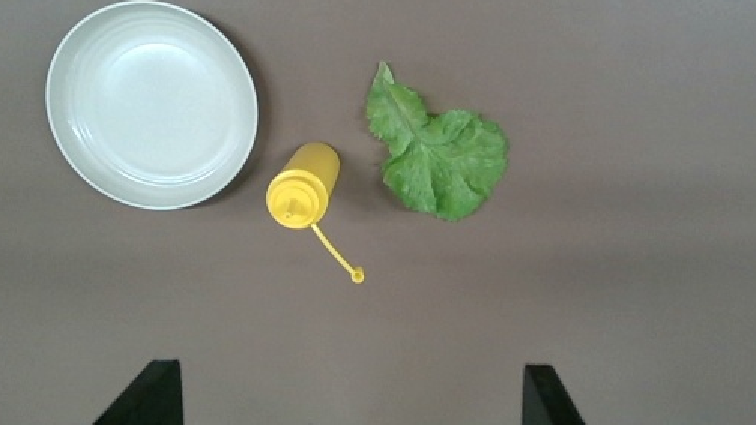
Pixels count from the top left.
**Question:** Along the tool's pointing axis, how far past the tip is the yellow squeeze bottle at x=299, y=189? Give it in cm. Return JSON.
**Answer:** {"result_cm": 27.5}

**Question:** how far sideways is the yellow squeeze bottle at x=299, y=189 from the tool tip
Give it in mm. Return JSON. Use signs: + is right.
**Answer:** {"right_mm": -58}

